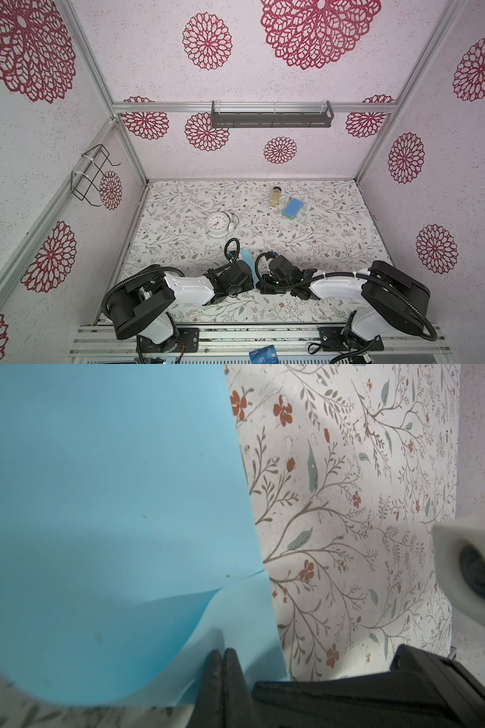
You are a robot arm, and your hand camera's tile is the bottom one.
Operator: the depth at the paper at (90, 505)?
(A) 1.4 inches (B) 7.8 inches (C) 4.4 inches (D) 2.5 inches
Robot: D
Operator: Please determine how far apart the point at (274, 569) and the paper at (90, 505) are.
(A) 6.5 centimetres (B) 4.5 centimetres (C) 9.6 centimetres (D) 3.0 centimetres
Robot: C
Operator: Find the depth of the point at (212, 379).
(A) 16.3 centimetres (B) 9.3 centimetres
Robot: B
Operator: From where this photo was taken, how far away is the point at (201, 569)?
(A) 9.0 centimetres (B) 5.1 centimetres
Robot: A
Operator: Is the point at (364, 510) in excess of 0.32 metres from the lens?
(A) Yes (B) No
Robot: B
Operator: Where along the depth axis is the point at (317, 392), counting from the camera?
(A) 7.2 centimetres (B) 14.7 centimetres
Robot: B
